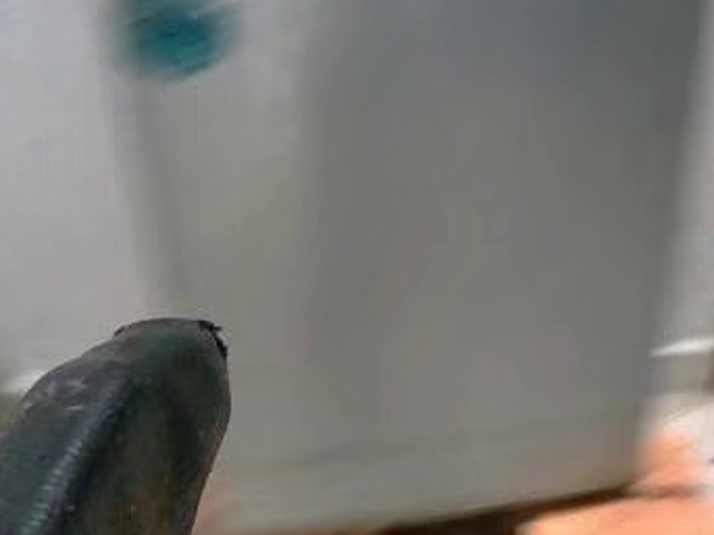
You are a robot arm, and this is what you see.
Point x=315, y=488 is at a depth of 82.1 cm.
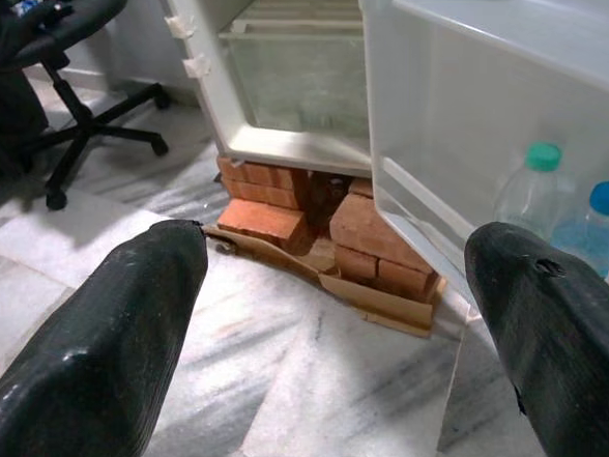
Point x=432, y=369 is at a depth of 80.6 cm.
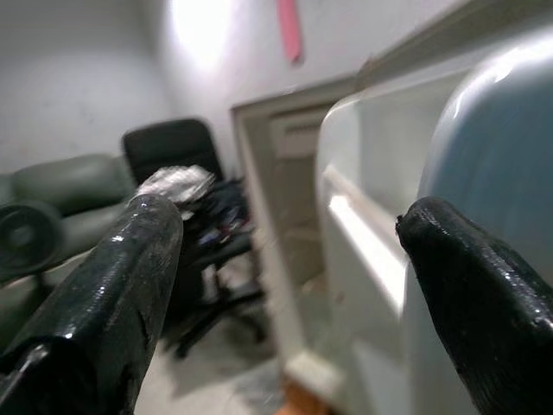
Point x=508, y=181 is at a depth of 10.9 cm.
